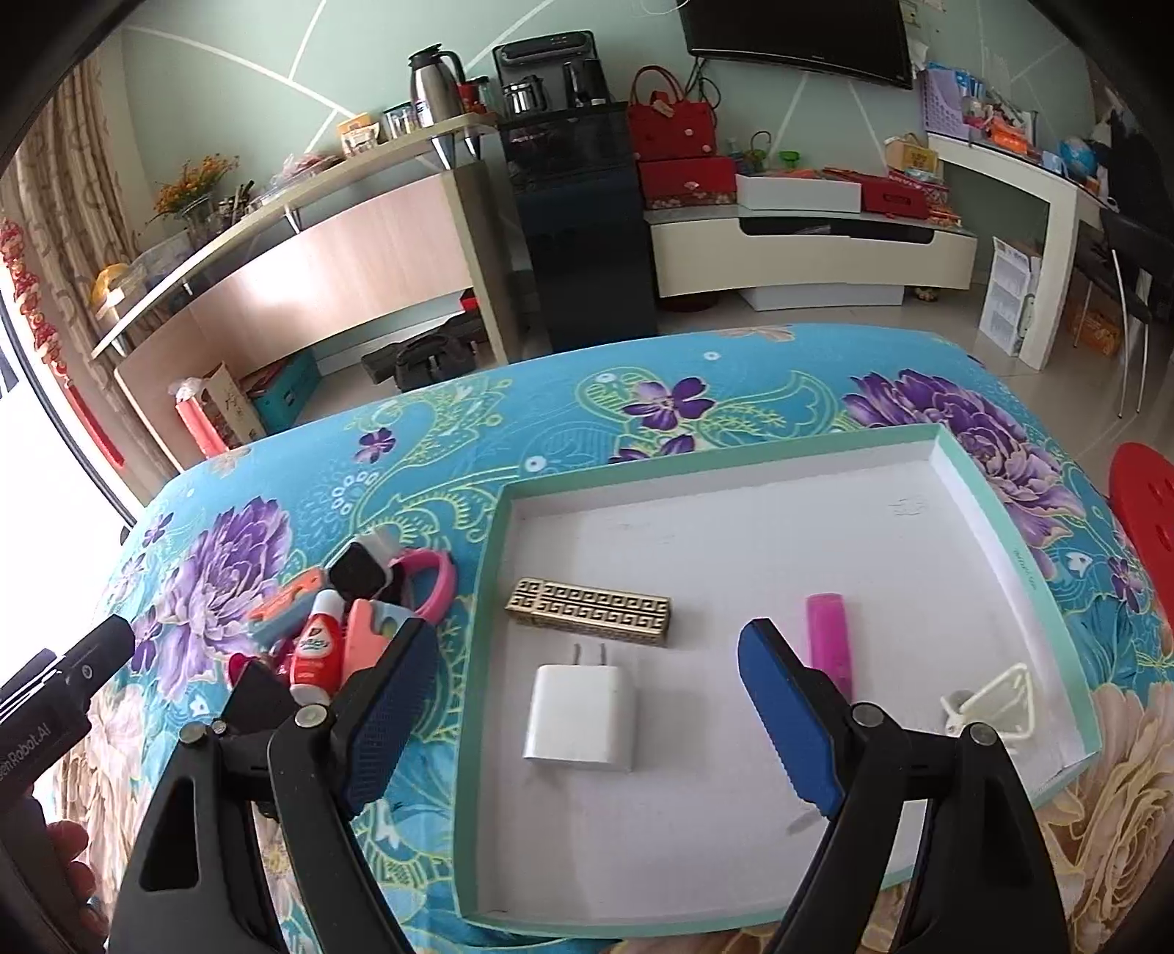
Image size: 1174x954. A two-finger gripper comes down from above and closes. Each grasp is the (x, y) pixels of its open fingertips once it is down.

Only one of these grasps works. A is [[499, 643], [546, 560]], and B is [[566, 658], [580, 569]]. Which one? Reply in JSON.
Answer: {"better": "B", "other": "blocked"}

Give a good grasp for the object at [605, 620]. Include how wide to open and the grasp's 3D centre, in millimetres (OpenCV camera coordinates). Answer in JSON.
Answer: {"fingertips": [[577, 654], [601, 579]], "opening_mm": 43, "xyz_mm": [2, 54, 217]}

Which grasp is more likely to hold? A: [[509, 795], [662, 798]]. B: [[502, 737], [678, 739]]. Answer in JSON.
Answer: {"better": "B", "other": "slips"}

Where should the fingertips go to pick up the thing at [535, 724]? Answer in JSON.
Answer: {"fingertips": [[517, 722], [663, 724]]}

